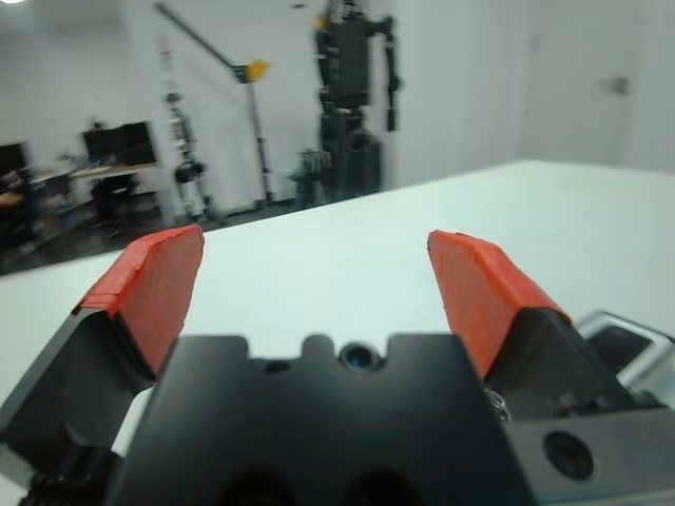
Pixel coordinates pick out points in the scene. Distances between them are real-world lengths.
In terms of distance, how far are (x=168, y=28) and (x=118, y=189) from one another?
1385mm

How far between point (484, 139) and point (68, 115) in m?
3.76

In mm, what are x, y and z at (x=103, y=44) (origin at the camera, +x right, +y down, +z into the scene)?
(-1909, -1971, 2765)

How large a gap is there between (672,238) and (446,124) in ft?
8.30

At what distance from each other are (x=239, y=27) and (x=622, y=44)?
2.74 metres

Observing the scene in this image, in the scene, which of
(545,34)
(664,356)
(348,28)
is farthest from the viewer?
(545,34)

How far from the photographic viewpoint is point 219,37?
100.52 inches

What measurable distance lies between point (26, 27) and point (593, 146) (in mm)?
4697

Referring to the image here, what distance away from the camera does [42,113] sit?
2844 millimetres

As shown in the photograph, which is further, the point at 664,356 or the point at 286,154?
the point at 286,154

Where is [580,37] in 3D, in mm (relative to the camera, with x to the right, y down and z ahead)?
(1859, -1626, 2170)

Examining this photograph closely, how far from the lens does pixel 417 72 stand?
2.38m

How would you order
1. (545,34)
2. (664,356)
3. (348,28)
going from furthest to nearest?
(545,34) > (348,28) > (664,356)

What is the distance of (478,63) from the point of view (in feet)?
8.04

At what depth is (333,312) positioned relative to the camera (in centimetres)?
32.3

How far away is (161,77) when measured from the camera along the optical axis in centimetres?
252.4

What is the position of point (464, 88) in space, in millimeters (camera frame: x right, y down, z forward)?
(1153, -1411, 2499)

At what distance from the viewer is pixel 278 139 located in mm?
2926

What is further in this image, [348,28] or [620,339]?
[348,28]

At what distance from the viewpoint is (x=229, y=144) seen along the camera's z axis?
2858 mm

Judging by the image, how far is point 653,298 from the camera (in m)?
0.28

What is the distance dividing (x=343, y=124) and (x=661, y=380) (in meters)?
2.08

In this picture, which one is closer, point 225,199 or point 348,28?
point 348,28
